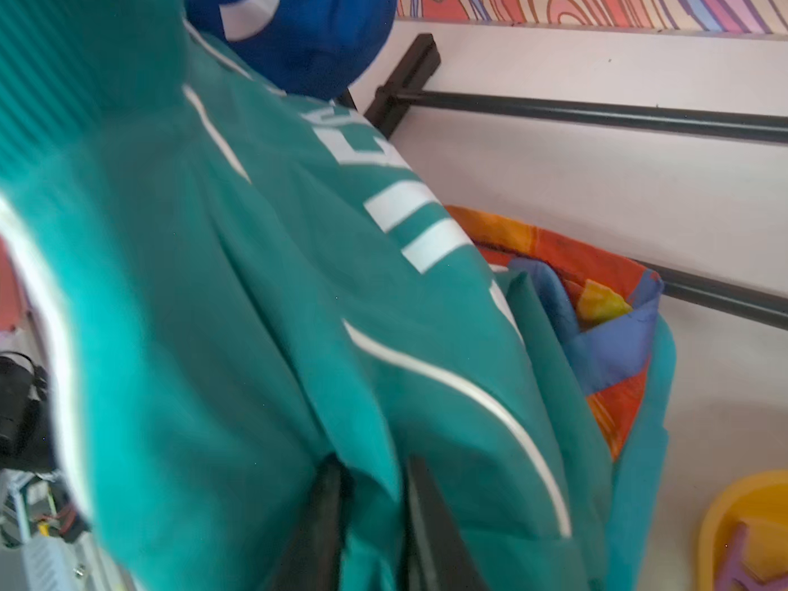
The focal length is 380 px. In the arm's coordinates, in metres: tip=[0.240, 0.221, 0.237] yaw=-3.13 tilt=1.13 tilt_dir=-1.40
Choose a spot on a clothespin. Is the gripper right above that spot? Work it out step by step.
Clothespin: pixel (734, 559)
Going straight down, the gripper lands at: (373, 479)
Offset right in the image: about 0.145 m
Offset up in the image: about -0.011 m
Image right, in the arm's axes = (cos(yaw), sin(yaw)) = (cos(-3.13), sin(-3.13)) = (-1.000, -0.012)
Image up, in the arm's axes = (-sin(yaw), cos(yaw)) = (0.012, -1.000)
Move = offset right * image right + offset up * image up = 0.145 * (-1.000, -0.012) + (-0.011) * (0.012, -1.000) = (-0.145, 0.009) m
Target = tip + move = (0.240, 0.221) + (-0.145, 0.009) = (0.095, 0.230) m
Length of the move = sqrt((-0.145)^2 + 0.009^2) = 0.145 m
Lined up (within 0.02 m)? 0.145 >= 0.02, so no
